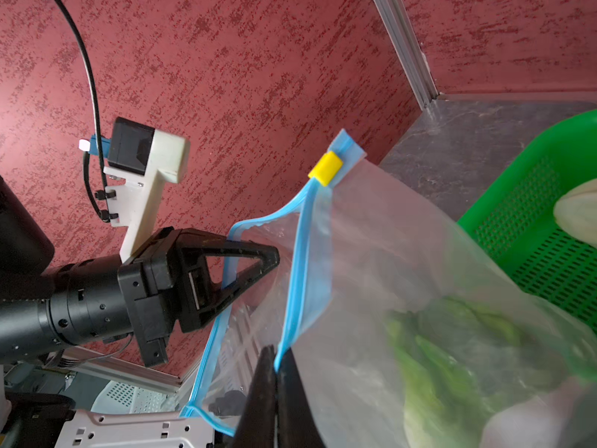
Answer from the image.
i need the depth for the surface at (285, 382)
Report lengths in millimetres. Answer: 74 millimetres.
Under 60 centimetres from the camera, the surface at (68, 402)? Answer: Yes.
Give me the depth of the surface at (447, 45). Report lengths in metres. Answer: 0.576 metres.
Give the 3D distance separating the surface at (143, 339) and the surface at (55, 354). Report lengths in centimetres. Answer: 8.3 centimetres.
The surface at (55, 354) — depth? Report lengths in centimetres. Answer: 16.1 centimetres.
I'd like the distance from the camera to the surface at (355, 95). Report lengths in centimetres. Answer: 62.4 centimetres.
